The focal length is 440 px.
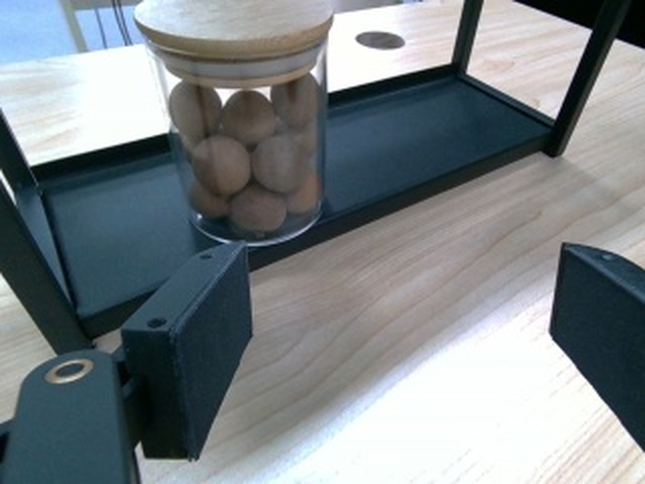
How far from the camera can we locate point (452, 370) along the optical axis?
181mm

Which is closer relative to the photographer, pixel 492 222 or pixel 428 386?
pixel 428 386

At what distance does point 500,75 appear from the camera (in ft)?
1.30

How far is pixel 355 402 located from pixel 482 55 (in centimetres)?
39.4

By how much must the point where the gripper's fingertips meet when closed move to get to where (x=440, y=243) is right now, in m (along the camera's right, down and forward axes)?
(0.046, -0.007, 0.127)

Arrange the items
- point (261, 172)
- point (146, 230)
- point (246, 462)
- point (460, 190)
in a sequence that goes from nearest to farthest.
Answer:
point (246, 462) → point (261, 172) → point (146, 230) → point (460, 190)

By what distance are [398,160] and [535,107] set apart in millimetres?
161

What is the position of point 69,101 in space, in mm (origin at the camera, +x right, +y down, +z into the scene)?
(-185, -103, 338)

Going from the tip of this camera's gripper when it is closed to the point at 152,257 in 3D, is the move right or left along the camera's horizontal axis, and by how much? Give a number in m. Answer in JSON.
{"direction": "left", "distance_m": 0.100}

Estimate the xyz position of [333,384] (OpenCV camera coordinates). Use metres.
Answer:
(0.005, 0.057, 0.177)

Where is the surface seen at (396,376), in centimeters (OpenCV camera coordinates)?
(3.1, 5.6, 18.0)

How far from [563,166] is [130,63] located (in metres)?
0.36

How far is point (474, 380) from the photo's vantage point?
17.7 centimetres

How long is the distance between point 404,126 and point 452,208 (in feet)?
0.27

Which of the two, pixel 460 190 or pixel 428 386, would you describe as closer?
pixel 428 386

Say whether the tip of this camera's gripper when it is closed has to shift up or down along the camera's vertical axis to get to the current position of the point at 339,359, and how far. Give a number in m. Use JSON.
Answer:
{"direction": "down", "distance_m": 0.042}

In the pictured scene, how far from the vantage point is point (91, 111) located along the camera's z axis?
0.33 m

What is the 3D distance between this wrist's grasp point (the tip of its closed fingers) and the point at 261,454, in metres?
0.09

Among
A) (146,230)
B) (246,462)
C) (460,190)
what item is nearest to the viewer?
(246,462)

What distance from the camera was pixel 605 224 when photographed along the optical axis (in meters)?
0.25

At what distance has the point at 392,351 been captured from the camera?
18.8 centimetres

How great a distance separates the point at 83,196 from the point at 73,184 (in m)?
0.01

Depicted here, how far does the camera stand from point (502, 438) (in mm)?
159

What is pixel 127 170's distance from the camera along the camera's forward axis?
0.872 feet

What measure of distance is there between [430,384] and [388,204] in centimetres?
10.5

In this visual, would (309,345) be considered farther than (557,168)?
No

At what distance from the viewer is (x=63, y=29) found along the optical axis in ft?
6.61
